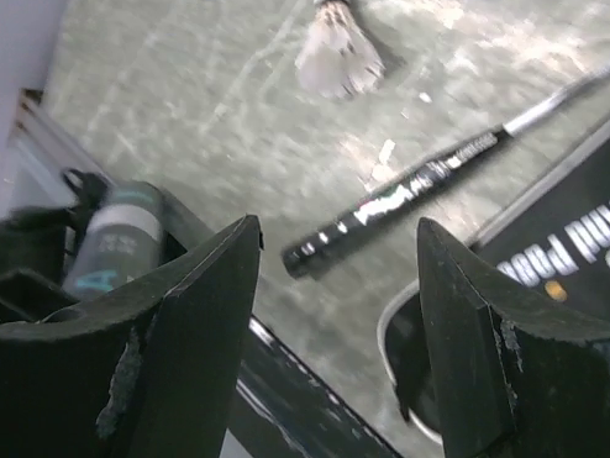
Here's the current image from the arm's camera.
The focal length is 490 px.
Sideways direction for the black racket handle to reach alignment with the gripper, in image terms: left.
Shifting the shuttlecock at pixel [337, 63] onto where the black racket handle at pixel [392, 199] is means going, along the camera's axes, 4.0 cm right, 10.4 cm down and 2.3 cm back.
